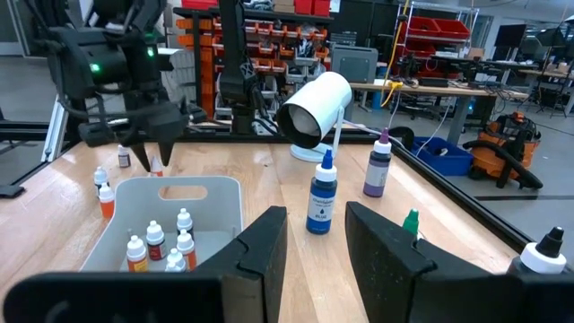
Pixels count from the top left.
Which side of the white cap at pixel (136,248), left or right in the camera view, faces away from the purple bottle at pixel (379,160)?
Left.
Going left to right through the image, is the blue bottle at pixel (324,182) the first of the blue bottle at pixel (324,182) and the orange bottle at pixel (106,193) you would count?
No.
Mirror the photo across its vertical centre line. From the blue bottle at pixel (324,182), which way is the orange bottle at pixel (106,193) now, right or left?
Right.
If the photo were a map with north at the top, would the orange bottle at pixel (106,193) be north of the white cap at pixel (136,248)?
Yes.
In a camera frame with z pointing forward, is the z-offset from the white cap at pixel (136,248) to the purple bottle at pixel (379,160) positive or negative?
Positive.
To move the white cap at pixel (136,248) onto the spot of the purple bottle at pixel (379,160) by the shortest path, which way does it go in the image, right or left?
Right.
